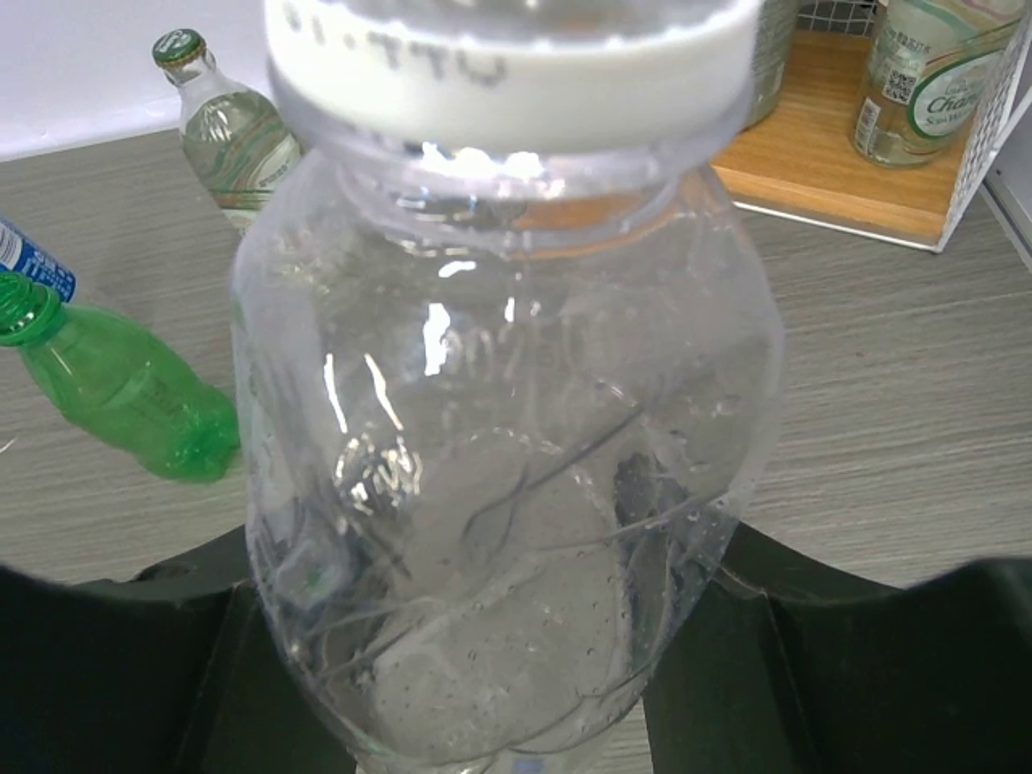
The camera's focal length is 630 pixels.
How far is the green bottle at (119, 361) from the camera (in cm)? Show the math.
Actual span ~ 5.7 cm
Endpoints: (80, 426), (141, 326)
Span in the image = sqrt((141 - 80)**2 + (426 - 326)**2) = 117 px
Depth = focal length * actual span / span in the image = 630 * 5.7 / 117 = 30.7 cm
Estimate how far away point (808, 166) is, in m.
0.423
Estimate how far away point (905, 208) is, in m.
0.393
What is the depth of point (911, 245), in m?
0.393
